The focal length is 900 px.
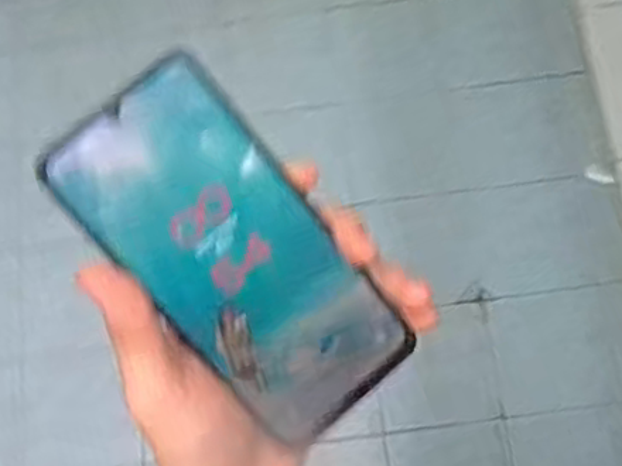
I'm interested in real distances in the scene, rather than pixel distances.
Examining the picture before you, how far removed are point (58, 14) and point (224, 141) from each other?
5.061 ft

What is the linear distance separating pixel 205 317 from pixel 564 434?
123.8 cm

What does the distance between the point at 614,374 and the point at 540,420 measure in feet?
0.467

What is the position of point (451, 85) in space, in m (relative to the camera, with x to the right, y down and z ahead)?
(0.283, -0.298, 1.797)

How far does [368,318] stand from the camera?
391 mm

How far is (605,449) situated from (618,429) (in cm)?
3.8

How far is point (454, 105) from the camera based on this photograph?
179.8 cm

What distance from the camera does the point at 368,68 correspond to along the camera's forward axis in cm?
184.4

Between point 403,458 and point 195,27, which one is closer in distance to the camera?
point 403,458

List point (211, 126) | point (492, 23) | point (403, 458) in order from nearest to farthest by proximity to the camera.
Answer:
point (211, 126)
point (403, 458)
point (492, 23)

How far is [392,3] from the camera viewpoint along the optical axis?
5.925 feet

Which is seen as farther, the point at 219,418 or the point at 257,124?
the point at 257,124

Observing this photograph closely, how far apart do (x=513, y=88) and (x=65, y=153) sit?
1490mm

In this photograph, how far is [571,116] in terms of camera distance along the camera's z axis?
167.1cm

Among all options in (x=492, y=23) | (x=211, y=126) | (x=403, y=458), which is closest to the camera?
(x=211, y=126)

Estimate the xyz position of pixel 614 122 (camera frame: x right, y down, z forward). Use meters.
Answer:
(0.554, -0.203, 1.623)

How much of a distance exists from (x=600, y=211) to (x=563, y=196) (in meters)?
0.073

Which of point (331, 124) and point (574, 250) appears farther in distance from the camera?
point (331, 124)

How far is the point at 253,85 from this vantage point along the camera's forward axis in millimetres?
1841

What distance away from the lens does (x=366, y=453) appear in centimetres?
147.3

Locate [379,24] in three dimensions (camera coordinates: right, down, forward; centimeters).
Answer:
(14.0, -42.6, 182.2)

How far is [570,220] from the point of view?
157.7 cm

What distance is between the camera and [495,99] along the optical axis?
1.761 metres
